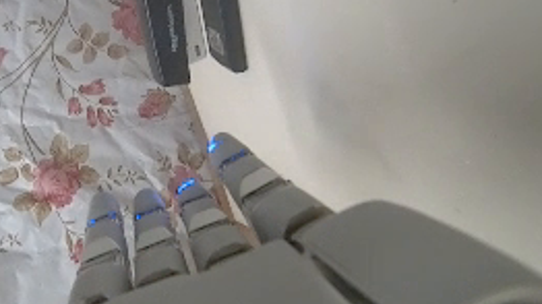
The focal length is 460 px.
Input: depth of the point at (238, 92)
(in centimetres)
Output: Somewhere near 33.8 cm.
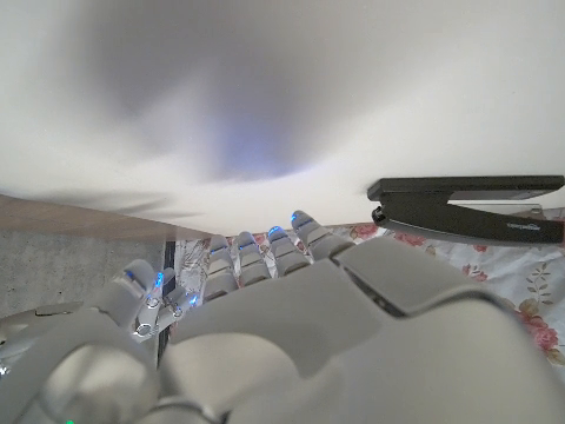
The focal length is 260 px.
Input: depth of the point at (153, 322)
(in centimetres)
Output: Somewhere near 26.6 cm.
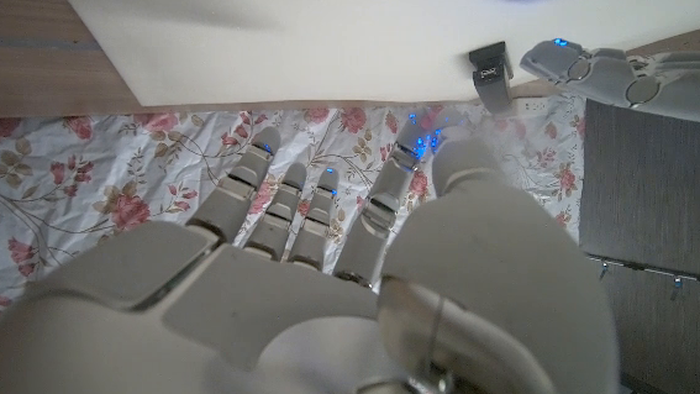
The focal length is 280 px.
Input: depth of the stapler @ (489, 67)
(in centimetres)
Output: Somewhere near 31.9 cm.
